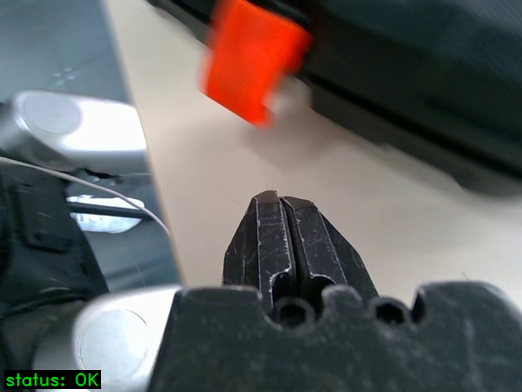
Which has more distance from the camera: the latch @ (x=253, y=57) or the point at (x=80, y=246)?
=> The point at (x=80, y=246).
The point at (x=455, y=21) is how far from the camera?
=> About 89 mm.
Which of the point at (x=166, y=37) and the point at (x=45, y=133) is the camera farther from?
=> The point at (x=45, y=133).
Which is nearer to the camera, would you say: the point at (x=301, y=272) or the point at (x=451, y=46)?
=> The point at (x=301, y=272).
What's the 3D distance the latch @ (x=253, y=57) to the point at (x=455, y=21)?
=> About 57 mm.
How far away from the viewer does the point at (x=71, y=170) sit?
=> About 331 mm.
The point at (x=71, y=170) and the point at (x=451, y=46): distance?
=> About 346 mm.
